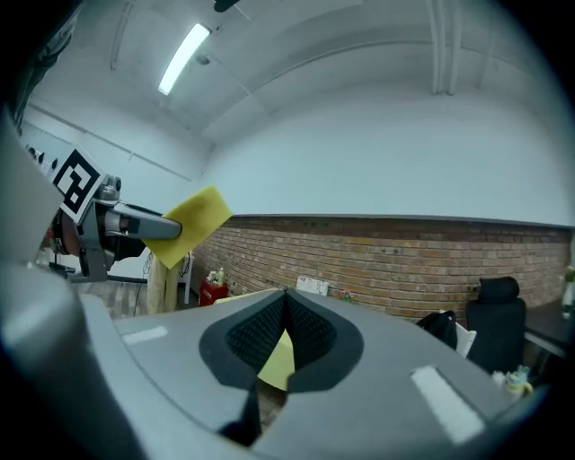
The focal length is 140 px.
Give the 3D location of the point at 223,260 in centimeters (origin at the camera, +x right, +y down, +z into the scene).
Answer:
(-86.1, 45.3, 170.3)

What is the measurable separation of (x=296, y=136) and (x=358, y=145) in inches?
27.75

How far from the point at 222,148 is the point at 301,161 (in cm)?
204.3

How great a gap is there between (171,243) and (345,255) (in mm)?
1019

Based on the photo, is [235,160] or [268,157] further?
[235,160]

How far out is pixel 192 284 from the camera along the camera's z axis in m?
2.091

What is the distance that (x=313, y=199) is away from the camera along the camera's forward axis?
1054 millimetres

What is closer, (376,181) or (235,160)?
(376,181)

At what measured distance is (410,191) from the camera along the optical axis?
689 mm

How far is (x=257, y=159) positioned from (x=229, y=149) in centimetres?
101.0

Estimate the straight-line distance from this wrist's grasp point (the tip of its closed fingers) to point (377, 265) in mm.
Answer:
983

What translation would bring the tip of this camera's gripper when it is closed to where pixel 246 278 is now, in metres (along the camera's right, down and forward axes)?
(-0.442, 0.507, 1.309)

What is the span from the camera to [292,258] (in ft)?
3.899

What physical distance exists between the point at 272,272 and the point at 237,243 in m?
0.646

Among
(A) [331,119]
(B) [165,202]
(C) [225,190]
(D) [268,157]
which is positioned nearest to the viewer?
(A) [331,119]

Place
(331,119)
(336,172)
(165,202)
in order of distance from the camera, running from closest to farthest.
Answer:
(336,172) < (331,119) < (165,202)

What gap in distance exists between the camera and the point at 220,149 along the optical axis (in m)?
2.373

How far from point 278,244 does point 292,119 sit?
4.972 feet

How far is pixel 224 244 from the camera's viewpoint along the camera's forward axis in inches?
69.59

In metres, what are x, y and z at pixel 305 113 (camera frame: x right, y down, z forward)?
(0.212, -1.363, 1.344)

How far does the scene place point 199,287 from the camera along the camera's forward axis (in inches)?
76.48

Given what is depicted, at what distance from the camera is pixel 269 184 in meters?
1.355

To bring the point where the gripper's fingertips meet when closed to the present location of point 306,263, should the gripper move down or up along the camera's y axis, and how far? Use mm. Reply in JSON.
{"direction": "down", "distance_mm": 251}

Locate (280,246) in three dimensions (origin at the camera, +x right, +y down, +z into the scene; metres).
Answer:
(-0.062, 0.184, 1.280)

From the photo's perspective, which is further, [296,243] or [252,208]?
[252,208]

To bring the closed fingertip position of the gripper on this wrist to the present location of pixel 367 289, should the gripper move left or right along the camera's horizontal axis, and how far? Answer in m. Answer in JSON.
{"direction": "right", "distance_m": 0.564}

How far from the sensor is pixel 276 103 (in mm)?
1572
